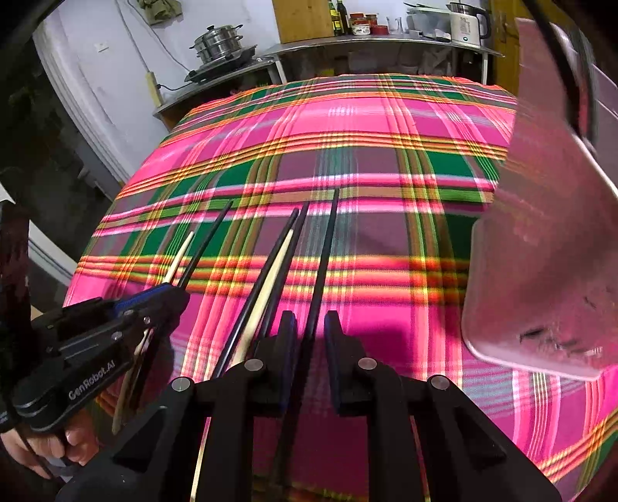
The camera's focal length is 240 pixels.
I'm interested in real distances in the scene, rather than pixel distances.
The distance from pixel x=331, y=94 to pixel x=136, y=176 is 359mm.
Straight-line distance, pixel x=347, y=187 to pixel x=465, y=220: 91mm.
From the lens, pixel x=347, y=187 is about 174mm away.
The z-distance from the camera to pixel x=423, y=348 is 105mm.
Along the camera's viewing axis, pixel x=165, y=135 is 1057mm out.
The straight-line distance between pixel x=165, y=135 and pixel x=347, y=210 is 1402mm.
